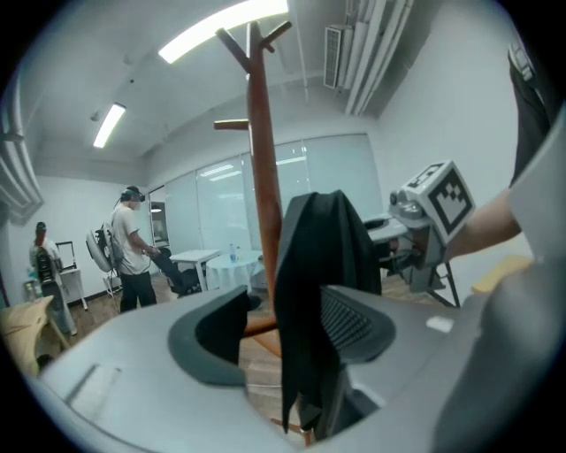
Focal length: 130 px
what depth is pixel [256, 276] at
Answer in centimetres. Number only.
158

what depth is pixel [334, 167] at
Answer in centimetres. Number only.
200

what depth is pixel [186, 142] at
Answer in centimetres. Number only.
238

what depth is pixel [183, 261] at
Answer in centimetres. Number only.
178

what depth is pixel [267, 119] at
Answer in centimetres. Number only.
16

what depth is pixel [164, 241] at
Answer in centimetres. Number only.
281

